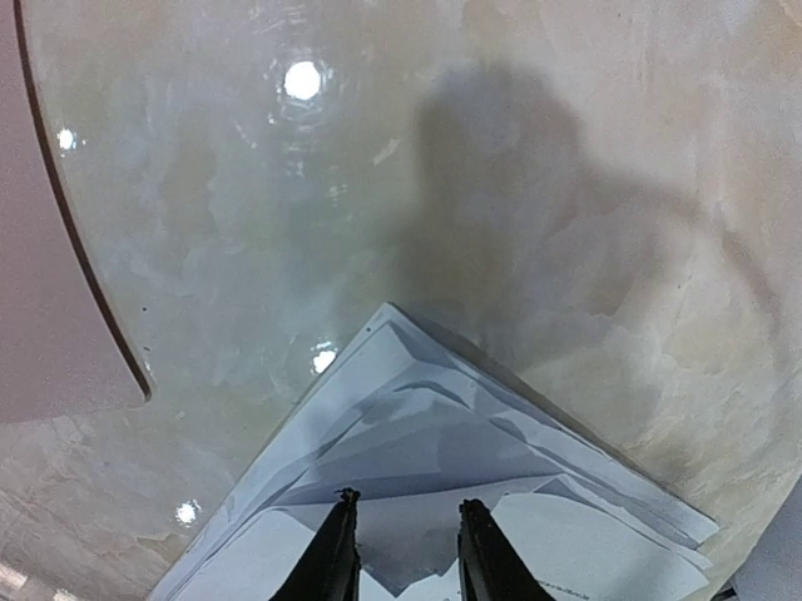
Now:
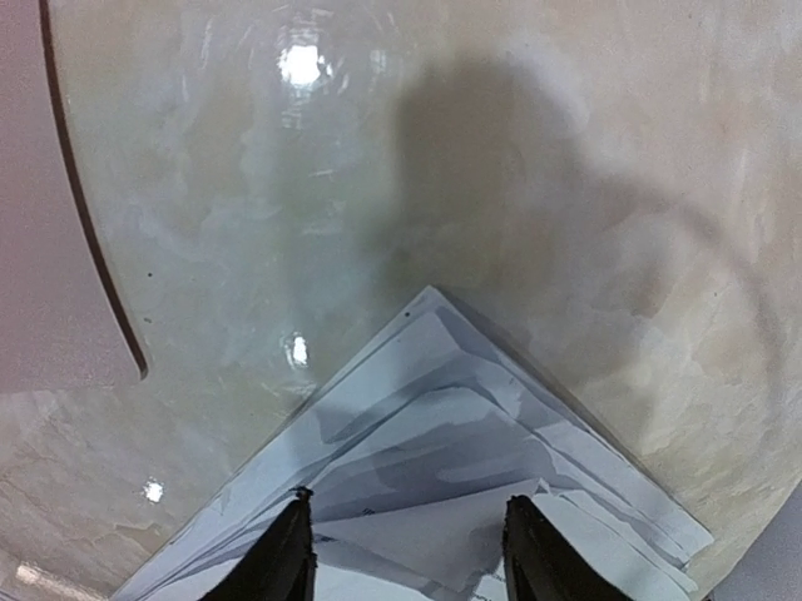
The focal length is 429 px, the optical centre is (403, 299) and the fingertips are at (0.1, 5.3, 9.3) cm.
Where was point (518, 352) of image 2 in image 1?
[477, 357]
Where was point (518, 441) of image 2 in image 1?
[492, 438]
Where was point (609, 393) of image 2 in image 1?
[579, 391]
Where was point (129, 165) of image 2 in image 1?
[116, 216]
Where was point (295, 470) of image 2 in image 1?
[284, 473]
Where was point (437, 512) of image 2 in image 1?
[419, 504]
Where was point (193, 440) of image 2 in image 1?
[196, 453]
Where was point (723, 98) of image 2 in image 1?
[664, 90]
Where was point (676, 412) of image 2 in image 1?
[654, 405]
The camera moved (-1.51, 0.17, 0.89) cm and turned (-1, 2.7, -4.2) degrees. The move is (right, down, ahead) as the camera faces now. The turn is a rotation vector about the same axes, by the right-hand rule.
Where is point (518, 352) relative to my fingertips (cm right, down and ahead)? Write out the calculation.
Match in image 1: (477, 357)
Lens distortion: small
With the camera's turn undone = (477, 357) rotated by (1, -2.7, 4.2) degrees = (452, 354)
Parallax in x = 452 - 518 = -66 px
Pixels from centre = 452 - 403 = 49 px
Depth = (focal length * move right - pixels from centre * move ahead) / parallax = (429 * (-1.51) - 49 * 0.89) / (-66) = (-647.79 - 43.61) / (-66) = -691.4 / (-66) = 10.5 cm
Right of the camera = (x - centre x) * depth / focal length = (518 - 403) * 10.5 / 429 = 2.8 cm
Down from the camera = (y - centre y) * depth / focal length = (352 - 299) * 10.5 / 429 = 1.3 cm
From the fingertips = (right, down, depth) - fingertips = (2.8, 1.3, 10.5) - (0.1, 5.3, 9.3) = (2.7, -4.0, 1.2) cm
Between the fingers? no
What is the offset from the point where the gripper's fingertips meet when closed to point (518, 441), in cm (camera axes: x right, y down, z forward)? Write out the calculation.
Match in image 1: (492, 438)
Lens distortion: small
With the camera's turn undone = (492, 438) rotated by (1, -2.7, 4.2) degrees = (461, 434)
Parallax in x = 461 - 518 = -57 px
Pixels from centre = 461 - 403 = 58 px
Depth = (focal length * move right - pixels from centre * move ahead) / parallax = (429 * (-1.51) - 58 * 0.89) / (-57) = (-647.79 - 51.62) / (-57) = -699.41 / (-57) = 12.3 cm
Right of the camera ~ 3.5 cm
Down from the camera ~ 4.4 cm
From the fingertips = (right, down, depth) - fingertips = (3.5, 4.4, 12.3) - (0.1, 5.3, 9.3) = (3.4, -0.9, 3.0) cm
Between the fingers? no
